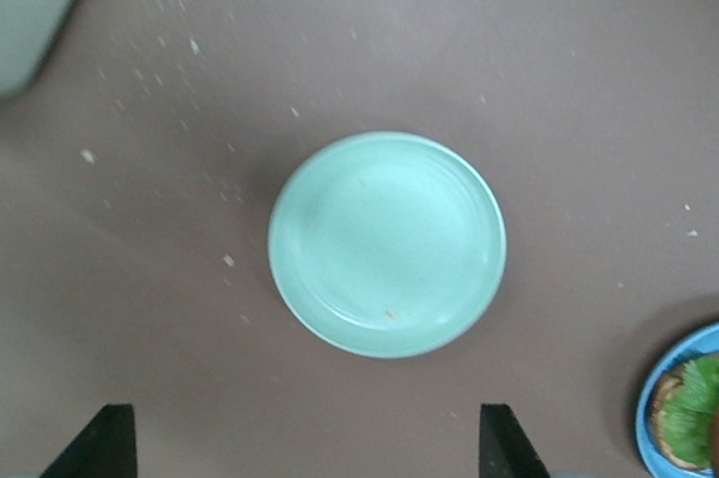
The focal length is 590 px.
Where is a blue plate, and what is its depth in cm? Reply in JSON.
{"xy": [387, 233], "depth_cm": 50.7}
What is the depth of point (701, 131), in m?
0.485
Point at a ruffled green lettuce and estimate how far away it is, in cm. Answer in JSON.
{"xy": [710, 381], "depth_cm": 50.9}
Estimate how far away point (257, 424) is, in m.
0.562
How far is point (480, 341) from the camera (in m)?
0.535
